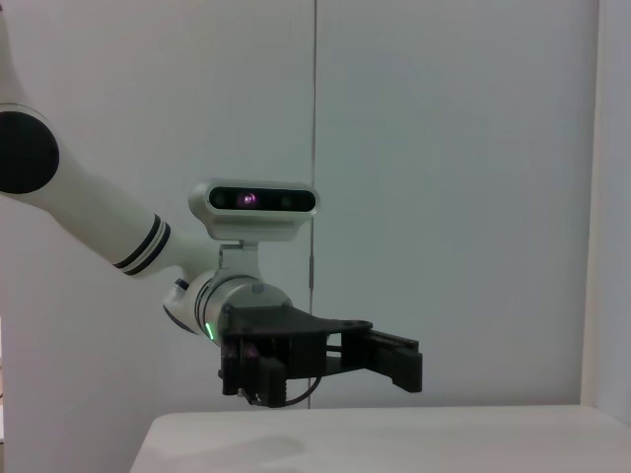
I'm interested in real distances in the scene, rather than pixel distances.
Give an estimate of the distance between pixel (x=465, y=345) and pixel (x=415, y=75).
Around 0.37 m.

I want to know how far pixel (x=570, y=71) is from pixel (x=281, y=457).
Around 0.61 m.

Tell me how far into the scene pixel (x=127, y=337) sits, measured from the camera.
Around 0.80 m.

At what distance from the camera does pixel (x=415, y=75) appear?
Around 0.79 m.

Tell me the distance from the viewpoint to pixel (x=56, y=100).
Around 0.76 m.

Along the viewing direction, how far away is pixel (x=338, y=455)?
Around 0.66 m.

